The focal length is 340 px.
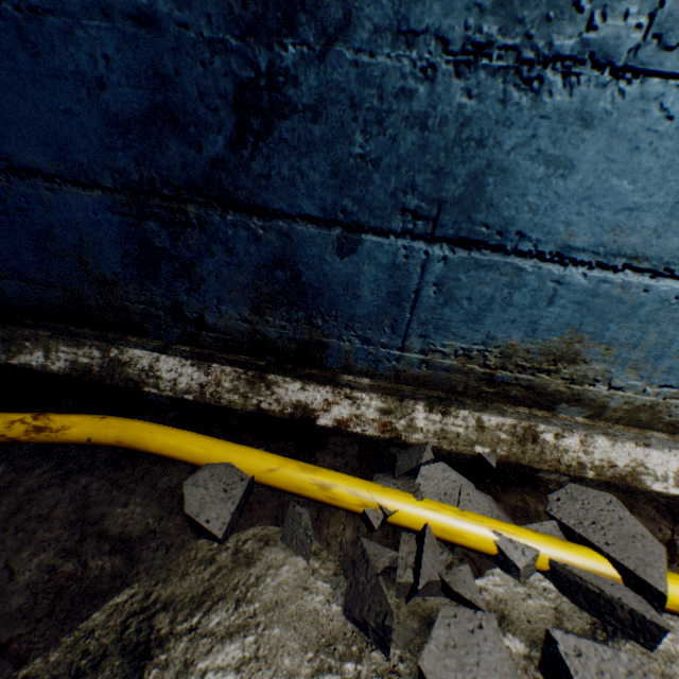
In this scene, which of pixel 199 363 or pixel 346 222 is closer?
pixel 346 222

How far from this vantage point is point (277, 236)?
82cm

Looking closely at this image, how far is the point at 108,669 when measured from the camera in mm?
556

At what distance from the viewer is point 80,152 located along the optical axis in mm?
787

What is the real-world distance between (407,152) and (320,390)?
674mm

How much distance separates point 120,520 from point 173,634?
0.32 metres

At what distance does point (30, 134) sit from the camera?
2.57ft

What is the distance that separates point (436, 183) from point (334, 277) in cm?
31

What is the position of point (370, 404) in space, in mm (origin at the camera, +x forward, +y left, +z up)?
(1031, -95, -198)

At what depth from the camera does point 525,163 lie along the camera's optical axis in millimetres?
660

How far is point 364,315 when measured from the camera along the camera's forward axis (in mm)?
909

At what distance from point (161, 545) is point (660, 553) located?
1132 mm

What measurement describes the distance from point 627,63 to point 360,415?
930mm

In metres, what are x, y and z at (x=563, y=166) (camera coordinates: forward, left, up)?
(0.65, -0.43, 0.33)

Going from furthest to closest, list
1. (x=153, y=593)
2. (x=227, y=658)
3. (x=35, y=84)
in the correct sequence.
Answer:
(x=35, y=84) → (x=153, y=593) → (x=227, y=658)

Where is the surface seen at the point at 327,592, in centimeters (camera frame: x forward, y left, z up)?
(68, 2, -50)

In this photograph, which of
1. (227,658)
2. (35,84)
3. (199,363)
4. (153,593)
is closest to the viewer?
(227,658)

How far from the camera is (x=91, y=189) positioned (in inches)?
32.8

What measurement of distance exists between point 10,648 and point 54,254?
0.90 m

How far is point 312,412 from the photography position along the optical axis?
41.1 inches

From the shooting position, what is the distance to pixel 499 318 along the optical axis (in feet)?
2.79

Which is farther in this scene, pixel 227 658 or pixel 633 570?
pixel 633 570
